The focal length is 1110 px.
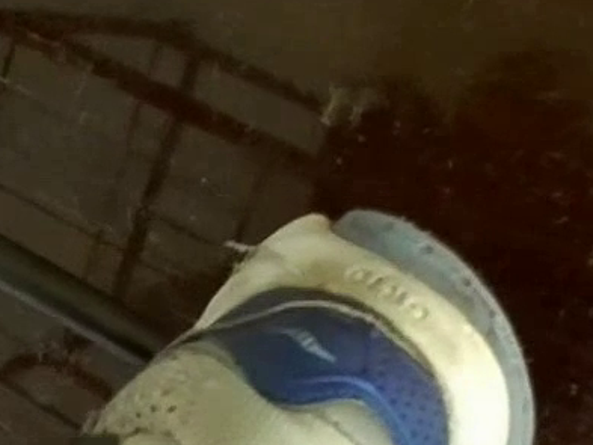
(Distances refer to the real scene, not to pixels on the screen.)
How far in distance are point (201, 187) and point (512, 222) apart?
136 mm

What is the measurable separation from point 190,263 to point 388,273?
0.247 meters

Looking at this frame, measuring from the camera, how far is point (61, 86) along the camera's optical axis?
509mm

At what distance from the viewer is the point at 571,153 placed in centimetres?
41.6

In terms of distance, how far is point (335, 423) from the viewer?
8.32 inches

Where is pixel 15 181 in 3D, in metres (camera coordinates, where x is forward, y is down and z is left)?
(0.529, -0.020, 0.135)

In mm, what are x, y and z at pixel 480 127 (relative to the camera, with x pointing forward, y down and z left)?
(429, -35, -69)

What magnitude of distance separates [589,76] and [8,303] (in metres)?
0.293

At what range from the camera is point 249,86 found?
467mm

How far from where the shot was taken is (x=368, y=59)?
0.443 meters

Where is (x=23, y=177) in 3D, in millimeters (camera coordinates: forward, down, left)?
(526, -22, 131)

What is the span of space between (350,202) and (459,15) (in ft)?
0.274

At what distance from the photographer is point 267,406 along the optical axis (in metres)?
0.211

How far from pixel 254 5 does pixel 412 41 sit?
0.069 m

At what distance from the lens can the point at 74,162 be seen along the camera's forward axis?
0.512 metres

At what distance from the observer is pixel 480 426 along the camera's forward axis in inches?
9.78

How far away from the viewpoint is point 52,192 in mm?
520

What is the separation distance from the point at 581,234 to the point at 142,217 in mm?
193
